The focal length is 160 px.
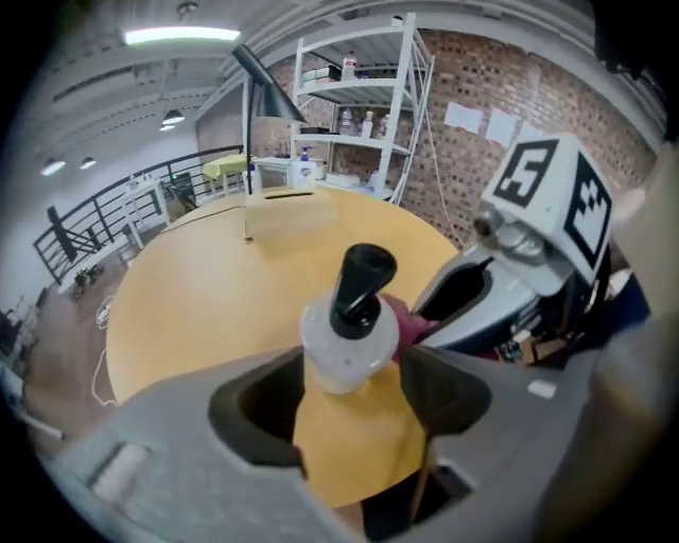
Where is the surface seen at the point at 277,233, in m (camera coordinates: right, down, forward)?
(-0.172, -0.085, 0.373)

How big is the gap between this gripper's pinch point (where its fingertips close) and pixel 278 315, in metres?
0.162

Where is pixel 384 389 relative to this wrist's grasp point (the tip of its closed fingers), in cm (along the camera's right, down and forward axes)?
(3.8, 9.5, 5.5)

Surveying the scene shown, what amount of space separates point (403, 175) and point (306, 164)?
3.798 feet

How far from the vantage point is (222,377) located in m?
0.041

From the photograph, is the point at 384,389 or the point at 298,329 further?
the point at 298,329

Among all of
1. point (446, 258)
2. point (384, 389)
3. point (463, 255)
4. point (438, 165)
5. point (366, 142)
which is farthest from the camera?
point (438, 165)

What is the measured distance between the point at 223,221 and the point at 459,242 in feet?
5.822

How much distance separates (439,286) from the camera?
5.43 inches

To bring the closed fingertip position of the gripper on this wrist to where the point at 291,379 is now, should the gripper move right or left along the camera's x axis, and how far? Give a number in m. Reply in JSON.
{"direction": "left", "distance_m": 0.035}

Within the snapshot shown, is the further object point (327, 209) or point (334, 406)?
point (327, 209)

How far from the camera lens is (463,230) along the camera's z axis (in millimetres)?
1301

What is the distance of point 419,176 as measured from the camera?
130.4cm

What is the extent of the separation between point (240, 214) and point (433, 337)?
0.582 m

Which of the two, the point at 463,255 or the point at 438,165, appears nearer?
the point at 463,255

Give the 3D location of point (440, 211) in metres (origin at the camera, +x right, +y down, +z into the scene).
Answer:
(0.893, -0.540, 1.349)

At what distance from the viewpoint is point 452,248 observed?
1.486ft

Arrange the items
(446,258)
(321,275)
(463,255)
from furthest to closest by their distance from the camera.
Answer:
(446,258), (321,275), (463,255)

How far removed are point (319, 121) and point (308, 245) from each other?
6.886ft

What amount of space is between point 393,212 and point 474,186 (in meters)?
1.115

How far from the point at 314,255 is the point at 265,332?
0.620ft

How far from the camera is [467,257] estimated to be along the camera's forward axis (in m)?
0.128

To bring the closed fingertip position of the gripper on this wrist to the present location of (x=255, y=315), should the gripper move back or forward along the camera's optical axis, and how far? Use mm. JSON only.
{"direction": "forward", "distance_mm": 109}

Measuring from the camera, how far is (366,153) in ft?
4.821

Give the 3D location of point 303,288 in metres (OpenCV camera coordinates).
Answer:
(-0.074, 0.036, 0.270)

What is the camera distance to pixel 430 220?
4.773 ft

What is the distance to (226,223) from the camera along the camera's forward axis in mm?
404
